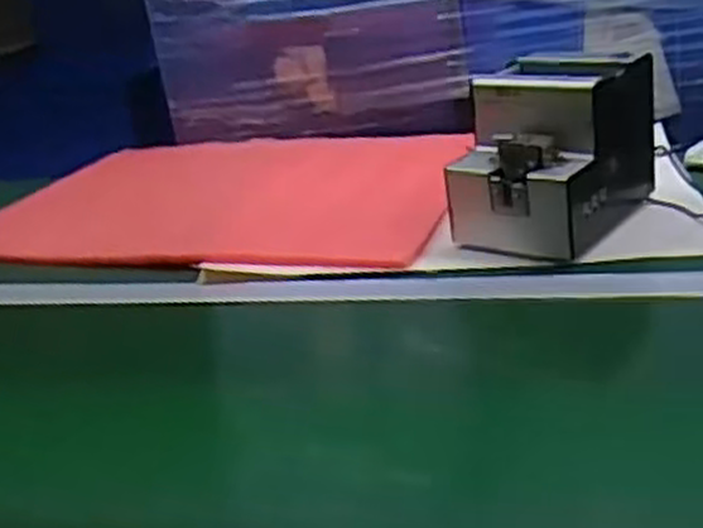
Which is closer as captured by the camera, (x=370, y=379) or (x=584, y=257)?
(x=584, y=257)

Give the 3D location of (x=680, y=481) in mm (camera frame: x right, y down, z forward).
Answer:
(428, 283, 1199)

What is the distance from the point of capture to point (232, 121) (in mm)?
1272

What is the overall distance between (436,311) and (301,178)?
301 millimetres

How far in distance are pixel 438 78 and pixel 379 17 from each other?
0.11m

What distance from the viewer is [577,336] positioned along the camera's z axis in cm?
124.9

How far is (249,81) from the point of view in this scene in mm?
1245

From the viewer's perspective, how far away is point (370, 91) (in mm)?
1234

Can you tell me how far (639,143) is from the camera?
89.6 cm

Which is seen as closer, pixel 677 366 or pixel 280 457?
pixel 677 366

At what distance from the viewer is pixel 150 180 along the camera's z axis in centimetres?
114.9

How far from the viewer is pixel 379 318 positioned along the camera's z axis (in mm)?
1360

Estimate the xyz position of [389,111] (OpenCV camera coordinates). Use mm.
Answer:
(50, -201, 1239)

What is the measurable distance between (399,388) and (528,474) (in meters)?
0.22

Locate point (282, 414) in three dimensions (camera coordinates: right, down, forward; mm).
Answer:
(-108, 235, 1467)

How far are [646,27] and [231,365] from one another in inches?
30.73

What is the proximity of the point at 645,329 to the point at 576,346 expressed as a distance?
96 millimetres

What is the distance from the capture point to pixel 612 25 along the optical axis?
3.734ft

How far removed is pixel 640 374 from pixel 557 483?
196mm

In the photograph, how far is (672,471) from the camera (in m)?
1.20

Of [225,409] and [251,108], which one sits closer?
[251,108]

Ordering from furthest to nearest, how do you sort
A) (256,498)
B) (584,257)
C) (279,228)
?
(256,498) → (279,228) → (584,257)

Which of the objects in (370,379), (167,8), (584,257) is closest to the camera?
(584,257)
